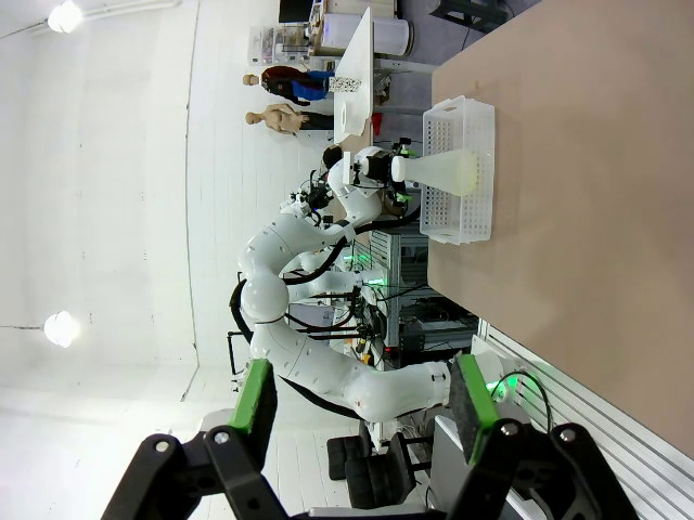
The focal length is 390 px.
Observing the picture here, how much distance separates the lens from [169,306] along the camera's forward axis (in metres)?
4.773

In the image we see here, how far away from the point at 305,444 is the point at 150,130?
4.130 metres

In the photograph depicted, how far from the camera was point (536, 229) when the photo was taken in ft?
1.961

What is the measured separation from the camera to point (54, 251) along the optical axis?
4.322 meters

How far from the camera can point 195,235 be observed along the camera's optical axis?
4.717 meters

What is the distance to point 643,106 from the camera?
0.350 metres

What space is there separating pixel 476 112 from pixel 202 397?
4478 millimetres

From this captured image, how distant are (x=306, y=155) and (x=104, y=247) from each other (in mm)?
2936

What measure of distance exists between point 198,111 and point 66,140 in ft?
6.406

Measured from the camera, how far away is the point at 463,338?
7.248 ft

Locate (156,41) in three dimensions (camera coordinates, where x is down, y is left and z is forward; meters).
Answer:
(-2.975, 2.547, 4.181)

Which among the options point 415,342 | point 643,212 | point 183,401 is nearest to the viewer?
point 643,212

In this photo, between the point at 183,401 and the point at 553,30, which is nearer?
the point at 553,30

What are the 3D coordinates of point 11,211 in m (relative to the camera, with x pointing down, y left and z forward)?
(-0.764, 4.775, 4.047)

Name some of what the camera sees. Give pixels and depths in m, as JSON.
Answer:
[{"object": "flask", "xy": [442, 171], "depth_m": 0.786}, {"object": "basket", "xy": [474, 220], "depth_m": 0.724}]

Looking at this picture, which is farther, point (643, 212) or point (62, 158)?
point (62, 158)

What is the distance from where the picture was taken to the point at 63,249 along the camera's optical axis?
14.275ft

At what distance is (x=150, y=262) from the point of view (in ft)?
15.238
